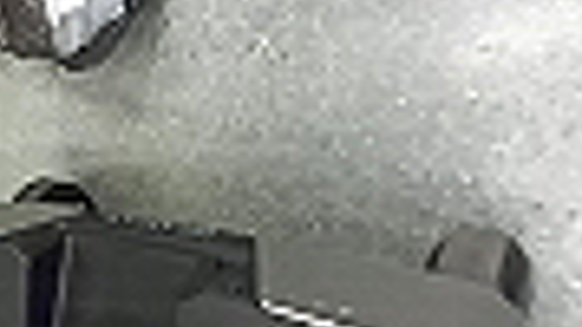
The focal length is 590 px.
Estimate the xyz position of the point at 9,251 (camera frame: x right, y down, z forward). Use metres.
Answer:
(-0.290, 0.092, 0.575)

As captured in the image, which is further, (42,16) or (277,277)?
(42,16)

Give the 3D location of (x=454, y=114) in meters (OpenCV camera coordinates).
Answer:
(0.160, -0.048, 0.622)

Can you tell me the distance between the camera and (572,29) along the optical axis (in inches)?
22.61

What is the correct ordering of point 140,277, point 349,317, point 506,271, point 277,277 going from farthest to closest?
point 140,277
point 506,271
point 277,277
point 349,317

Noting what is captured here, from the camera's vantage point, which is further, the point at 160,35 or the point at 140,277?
the point at 160,35

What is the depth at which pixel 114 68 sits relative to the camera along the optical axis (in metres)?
0.812

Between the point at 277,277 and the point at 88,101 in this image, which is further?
the point at 88,101

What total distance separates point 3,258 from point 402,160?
433 mm

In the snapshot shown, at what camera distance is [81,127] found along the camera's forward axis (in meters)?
0.856

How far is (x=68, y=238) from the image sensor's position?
0.596 m

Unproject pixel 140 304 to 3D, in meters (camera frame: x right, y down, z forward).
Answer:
(-0.144, 0.135, 0.549)

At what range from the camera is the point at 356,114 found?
0.666 meters

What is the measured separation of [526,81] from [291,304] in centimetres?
32.2

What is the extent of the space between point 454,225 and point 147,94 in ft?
1.388

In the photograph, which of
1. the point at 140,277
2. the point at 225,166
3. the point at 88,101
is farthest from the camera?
the point at 88,101

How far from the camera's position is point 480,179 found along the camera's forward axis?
0.617 meters

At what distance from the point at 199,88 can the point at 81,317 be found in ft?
1.058

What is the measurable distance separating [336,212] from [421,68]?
0.181 m

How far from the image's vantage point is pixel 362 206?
2.206ft

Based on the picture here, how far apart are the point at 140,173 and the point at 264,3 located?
292 mm

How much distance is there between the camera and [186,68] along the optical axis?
0.756 meters

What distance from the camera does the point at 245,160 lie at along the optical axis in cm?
73.2
